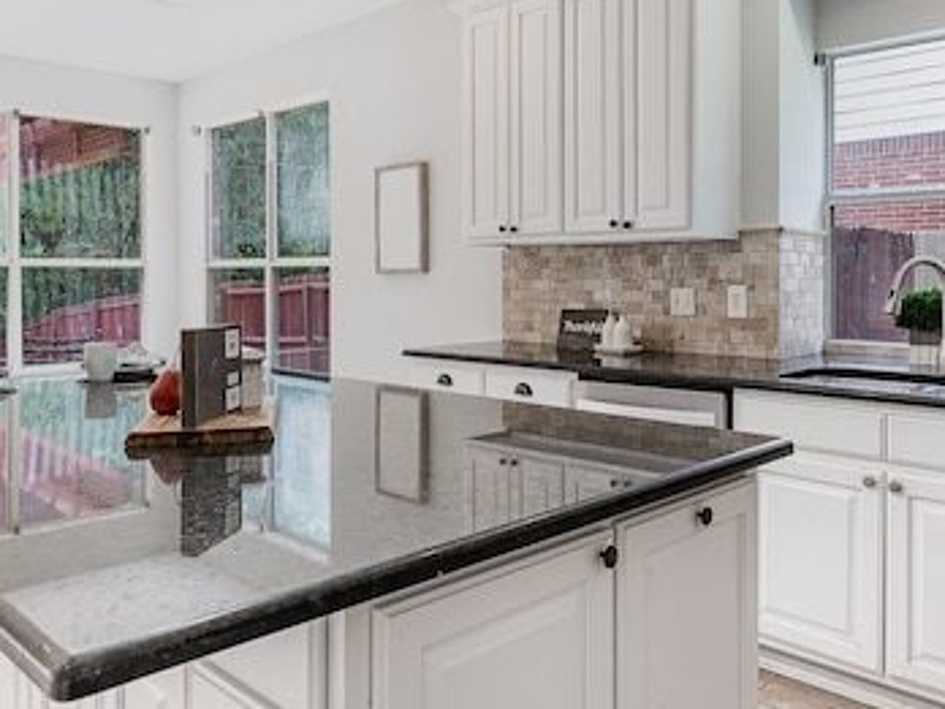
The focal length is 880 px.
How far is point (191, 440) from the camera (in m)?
1.59
